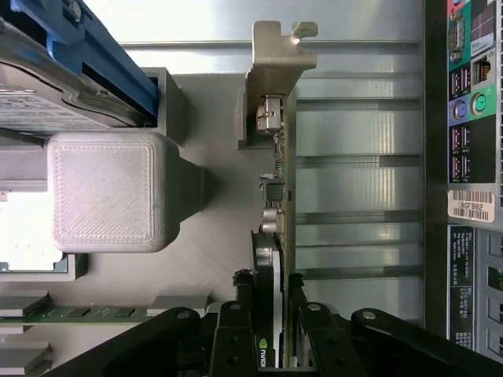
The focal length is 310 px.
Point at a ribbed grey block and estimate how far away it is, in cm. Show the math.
Position in the image: (110, 189)
Edge pixels: (126, 131), (126, 252)
Size in the image = 252 - 131 = 121 px
Actual size ≈ 2.8 cm
Distance = focal length × actual size / size in the image = 310 × 2.8 / 121 = 7.2 cm
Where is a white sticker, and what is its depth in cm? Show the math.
Position in the image: (471, 206)
Edge pixels: (470, 220), (472, 190)
Size in the image = √((472 - 470)² + (220 - 190)²) = 30 px
Actual size ≈ 1.8 cm
Distance = focal length × actual size / size in the image = 310 × 1.8 / 30 = 18.6 cm
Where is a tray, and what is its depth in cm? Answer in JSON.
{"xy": [212, 260], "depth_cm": 21.4}
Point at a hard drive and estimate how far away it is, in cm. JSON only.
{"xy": [54, 101], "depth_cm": 11.8}
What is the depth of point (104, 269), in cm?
21.1
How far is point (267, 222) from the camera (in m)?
0.151
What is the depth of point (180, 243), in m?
0.213
